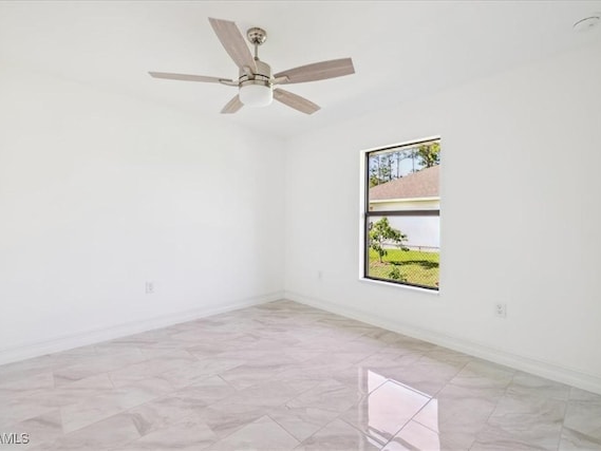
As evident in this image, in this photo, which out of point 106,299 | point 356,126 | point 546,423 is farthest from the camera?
point 356,126

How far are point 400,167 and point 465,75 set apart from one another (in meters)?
1.10

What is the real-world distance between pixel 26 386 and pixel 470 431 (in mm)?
3004

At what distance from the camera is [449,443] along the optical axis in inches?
66.0

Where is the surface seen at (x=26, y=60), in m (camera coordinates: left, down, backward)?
(2.27, -1.37, -2.45)

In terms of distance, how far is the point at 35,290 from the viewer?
2.63m

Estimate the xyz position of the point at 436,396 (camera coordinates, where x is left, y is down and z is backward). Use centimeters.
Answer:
(-95, 119, -212)

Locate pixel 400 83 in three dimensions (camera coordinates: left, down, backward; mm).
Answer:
(-939, -1329, -2847)

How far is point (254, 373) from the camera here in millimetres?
2418

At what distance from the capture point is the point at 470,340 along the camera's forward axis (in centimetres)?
280

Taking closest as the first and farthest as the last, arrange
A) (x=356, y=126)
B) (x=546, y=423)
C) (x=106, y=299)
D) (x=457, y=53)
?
(x=546, y=423) < (x=457, y=53) < (x=106, y=299) < (x=356, y=126)

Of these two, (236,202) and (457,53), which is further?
(236,202)

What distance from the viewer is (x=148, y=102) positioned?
3283 mm

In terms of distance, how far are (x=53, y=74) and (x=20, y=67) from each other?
0.22 metres

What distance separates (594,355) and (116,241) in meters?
4.20

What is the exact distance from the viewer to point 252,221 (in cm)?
434

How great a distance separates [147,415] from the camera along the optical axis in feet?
6.11

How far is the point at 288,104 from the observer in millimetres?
2500

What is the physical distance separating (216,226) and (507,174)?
3.19 meters

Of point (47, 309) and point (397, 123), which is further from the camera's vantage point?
point (397, 123)

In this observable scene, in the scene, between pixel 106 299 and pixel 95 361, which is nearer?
pixel 95 361

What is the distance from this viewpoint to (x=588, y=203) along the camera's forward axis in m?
2.23

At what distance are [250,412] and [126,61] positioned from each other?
112 inches
